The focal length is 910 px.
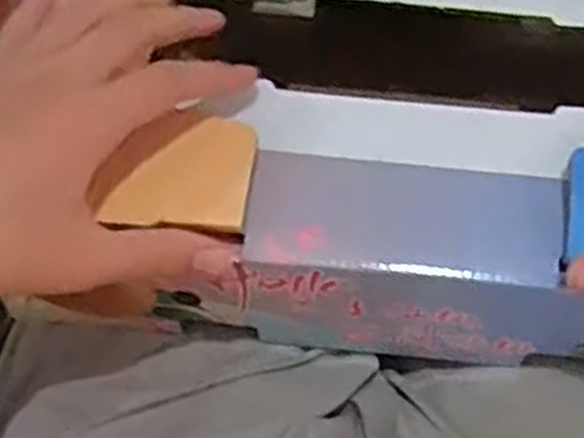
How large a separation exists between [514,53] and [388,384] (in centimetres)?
24.8

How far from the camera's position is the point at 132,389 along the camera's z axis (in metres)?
0.467

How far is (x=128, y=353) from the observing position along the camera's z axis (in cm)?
48.0

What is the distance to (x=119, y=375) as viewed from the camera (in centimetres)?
47.5

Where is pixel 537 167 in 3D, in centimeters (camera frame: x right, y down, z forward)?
(11.7, -2.4, 42.7)

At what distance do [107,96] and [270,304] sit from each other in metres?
0.136

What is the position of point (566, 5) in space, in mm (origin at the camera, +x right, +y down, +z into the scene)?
(146, -113, 484)

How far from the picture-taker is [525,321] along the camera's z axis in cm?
41.8

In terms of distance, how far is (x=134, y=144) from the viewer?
0.427 m

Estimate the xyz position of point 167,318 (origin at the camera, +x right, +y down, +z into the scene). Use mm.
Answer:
(-62, 51, 458)

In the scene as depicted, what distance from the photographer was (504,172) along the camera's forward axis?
1.411 feet

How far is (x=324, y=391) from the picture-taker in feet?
1.513

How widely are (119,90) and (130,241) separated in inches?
2.53

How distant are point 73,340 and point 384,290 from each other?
18.0 cm

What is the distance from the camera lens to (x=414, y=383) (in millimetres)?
481

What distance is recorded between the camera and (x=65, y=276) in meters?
0.389
